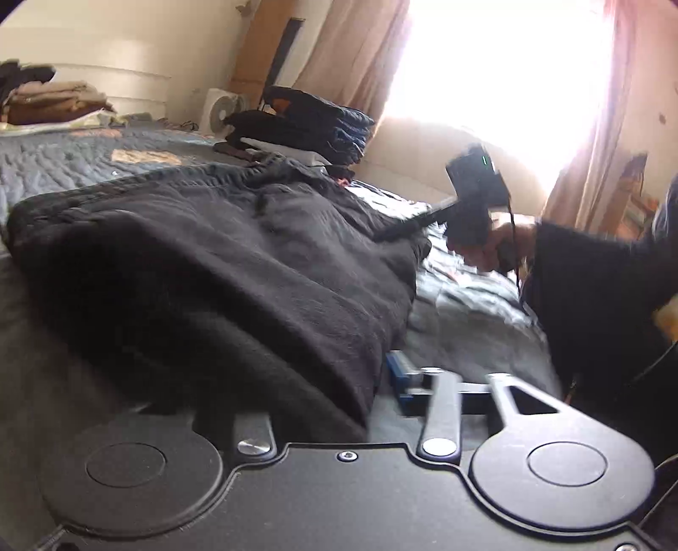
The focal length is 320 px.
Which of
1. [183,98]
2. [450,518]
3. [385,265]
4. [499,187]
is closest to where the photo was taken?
[450,518]

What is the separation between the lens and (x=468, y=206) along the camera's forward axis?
0.371 metres

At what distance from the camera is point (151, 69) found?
1240mm

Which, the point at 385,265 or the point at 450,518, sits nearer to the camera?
the point at 450,518

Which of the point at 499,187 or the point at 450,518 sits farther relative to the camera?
the point at 499,187

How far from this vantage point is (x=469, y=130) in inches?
59.41

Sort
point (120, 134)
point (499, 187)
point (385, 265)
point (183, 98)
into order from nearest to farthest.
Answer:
point (385, 265)
point (499, 187)
point (120, 134)
point (183, 98)

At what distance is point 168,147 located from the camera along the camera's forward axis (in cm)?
80.0

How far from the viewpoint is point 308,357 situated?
12.3 cm

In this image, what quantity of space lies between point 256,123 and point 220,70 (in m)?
1.369

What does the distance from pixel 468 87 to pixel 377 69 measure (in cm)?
51.7

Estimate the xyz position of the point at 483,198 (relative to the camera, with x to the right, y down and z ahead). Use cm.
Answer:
(17.1, -10.1, 36.3)

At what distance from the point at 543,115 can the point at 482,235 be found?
1.567m

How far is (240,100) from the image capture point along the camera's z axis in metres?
1.726

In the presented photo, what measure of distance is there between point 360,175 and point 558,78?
1356 mm

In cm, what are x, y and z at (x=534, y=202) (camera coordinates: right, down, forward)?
(103.0, -42.3, 149.6)

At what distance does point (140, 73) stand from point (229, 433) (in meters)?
1.971

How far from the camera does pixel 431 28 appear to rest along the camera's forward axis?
1.351 metres

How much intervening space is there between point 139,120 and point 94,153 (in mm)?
1028

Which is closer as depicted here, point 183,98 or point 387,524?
point 387,524

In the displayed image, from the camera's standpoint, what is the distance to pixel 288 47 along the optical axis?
1.697 metres

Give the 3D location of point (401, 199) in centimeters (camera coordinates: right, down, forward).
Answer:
(19.2, -27.9, 107.9)

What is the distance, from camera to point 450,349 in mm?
273
